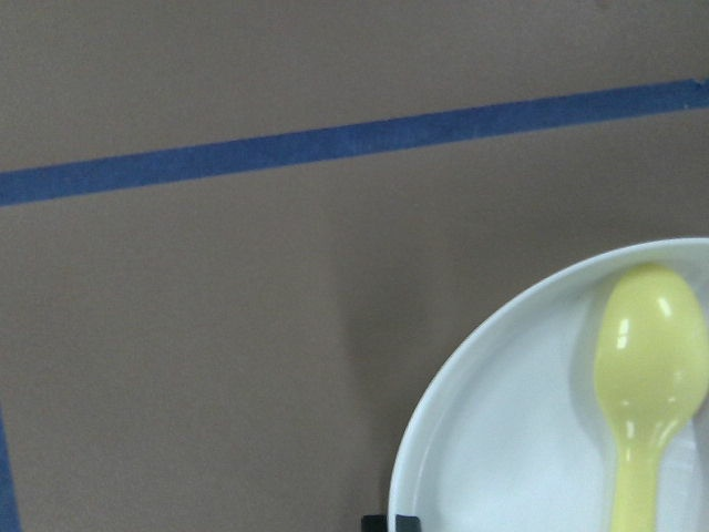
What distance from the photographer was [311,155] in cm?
16.0

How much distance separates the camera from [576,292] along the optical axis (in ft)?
0.53

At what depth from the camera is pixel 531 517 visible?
16.4 centimetres

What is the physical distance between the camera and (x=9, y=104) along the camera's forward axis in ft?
0.51

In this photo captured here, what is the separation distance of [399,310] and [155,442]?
87 millimetres

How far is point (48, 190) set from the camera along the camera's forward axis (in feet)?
0.51

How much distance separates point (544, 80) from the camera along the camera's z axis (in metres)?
0.16

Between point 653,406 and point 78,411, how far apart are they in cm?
17.7

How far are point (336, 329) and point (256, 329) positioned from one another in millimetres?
25

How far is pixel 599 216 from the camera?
0.17 metres

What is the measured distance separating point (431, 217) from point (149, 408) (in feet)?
0.35

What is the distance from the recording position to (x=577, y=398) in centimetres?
16.3

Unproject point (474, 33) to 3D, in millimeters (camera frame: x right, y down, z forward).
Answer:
(38, -74, 162)

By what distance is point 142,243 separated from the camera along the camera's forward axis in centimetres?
15.8

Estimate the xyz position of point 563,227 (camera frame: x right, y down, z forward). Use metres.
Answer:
(0.067, -0.013, 0.165)

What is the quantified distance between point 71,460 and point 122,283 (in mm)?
58

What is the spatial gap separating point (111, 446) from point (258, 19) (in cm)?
14.0

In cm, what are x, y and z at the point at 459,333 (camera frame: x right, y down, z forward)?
(3.3, 2.1, 16.5)
